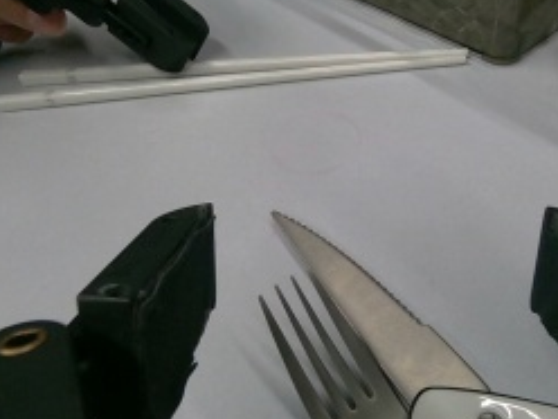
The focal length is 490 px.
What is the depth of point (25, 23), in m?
0.23
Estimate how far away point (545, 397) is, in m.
0.13
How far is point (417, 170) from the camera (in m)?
0.20
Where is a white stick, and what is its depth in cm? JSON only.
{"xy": [59, 97], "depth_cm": 25.9}
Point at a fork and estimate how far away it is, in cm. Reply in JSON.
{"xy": [356, 415], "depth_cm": 13.3}
